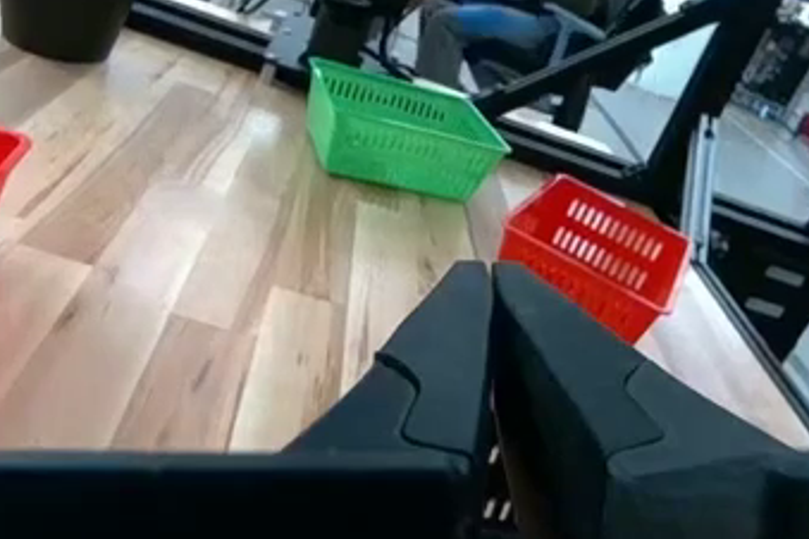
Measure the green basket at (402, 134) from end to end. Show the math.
Actual size ≈ 15.8 cm
Endpoints: (310, 112), (496, 161)
Apparent size = √((496 - 310)² + (161 - 112)²) = 192 px
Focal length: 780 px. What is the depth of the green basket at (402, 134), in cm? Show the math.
Depth = focal length · actual size / apparent size = 780 · 15.8 / 192 = 64.2 cm
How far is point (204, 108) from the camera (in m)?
0.638
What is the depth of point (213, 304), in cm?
41.2
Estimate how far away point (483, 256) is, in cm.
58.4
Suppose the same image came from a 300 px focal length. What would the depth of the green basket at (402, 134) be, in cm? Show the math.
Depth = focal length · actual size / apparent size = 300 · 15.8 / 192 = 24.7 cm
